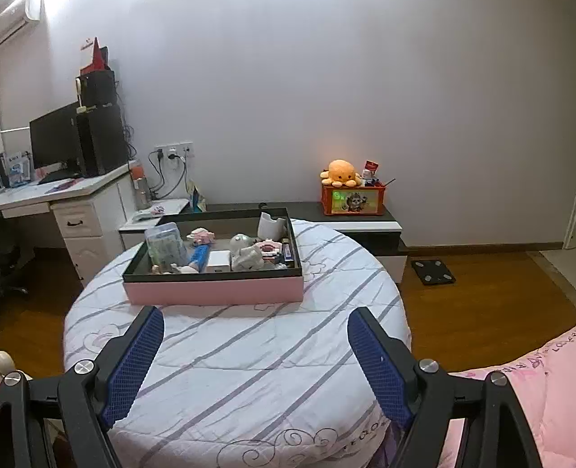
| the plush octopus seen at (342, 173) z distance from camera | 4.5 ft |
| the small white block seen at (218, 261)–the orange box seen at (352, 200) distance | 3.6 ft |
| camera range to the orange box seen at (352, 200) | 4.7 ft |
| the flat box seen at (215, 290) compared to the small white block seen at (218, 261), nearer | the flat box |
| the low cabinet seen at (350, 222) distance from viewpoint | 4.5 ft |
| 3D dist the plush octopus seen at (342, 173) to pixel (188, 34) | 3.8 ft |
